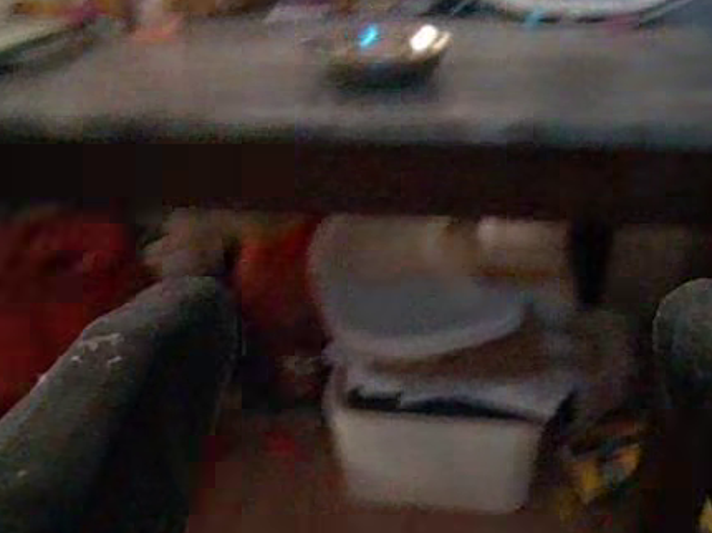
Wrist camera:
camera to point x=451, y=138 distance pls
(in centimeters) Reply in plain English.
Answer: Maybe 48.2 centimetres.
I'd like the distance from the camera to point x=318, y=293. (in centimeters) Reply in plain English.
Answer: 101.6 centimetres from the camera.
Give me the range from the camera to point x=199, y=378. (in centimeters) Reply in plain English.
Answer: Depth: 8.8 centimetres.
Along the viewing direction, how far away is point x=330, y=126? (in centimeters) Reply in plain English.
Answer: Its depth is about 49.2 centimetres.
